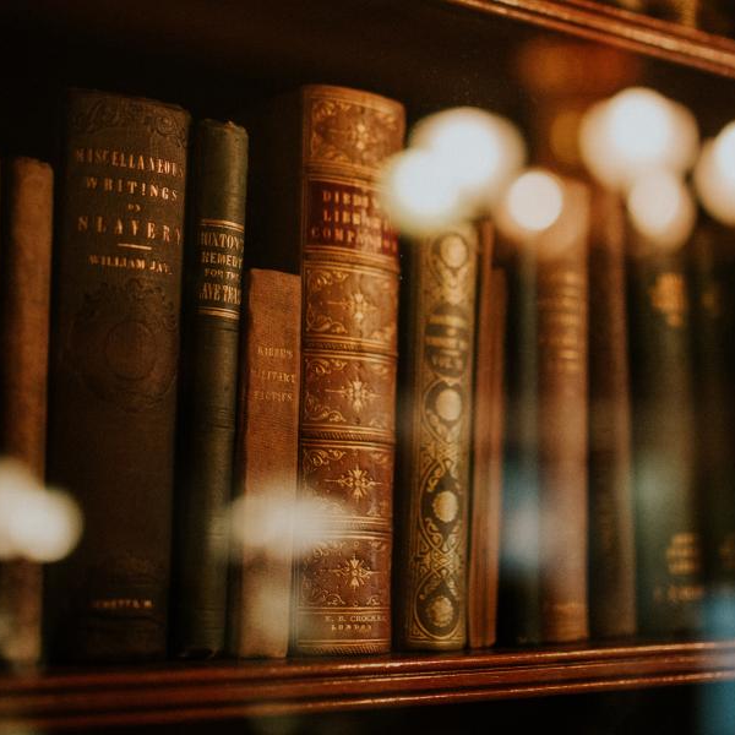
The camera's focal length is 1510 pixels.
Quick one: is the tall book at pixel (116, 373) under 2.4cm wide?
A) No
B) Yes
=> A)
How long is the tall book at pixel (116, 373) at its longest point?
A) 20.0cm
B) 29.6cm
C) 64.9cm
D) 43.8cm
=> A)
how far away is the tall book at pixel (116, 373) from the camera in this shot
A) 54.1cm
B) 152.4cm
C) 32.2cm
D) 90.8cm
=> A)
